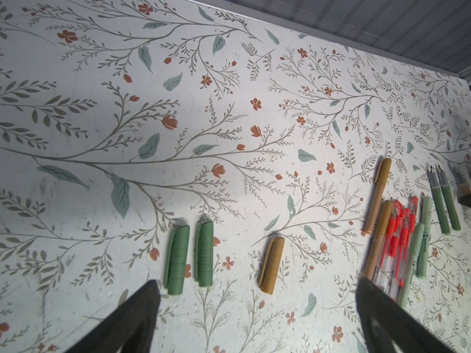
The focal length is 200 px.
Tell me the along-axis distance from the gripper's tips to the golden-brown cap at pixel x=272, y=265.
about 90 mm
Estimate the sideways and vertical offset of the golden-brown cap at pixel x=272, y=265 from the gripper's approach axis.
right 18 mm / down 91 mm
